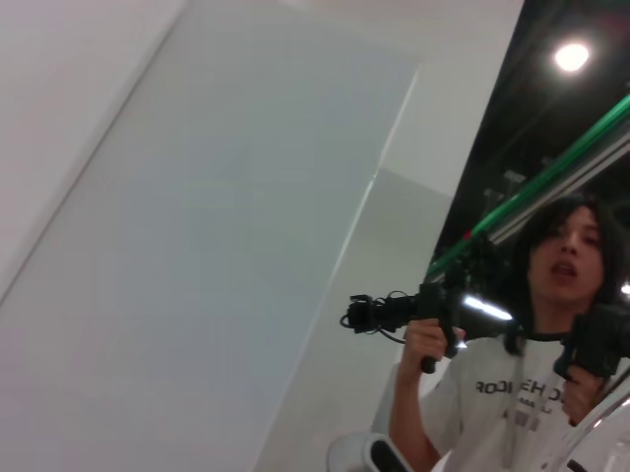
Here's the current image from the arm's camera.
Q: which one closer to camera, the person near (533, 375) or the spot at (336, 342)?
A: the person near (533, 375)
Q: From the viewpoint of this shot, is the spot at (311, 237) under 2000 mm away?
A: yes
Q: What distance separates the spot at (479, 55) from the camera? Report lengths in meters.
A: around 2.123 m
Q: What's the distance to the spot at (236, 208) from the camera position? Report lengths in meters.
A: around 0.830 m
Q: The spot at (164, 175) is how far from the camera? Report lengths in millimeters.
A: around 820 mm
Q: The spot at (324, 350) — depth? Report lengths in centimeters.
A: around 184.3 cm
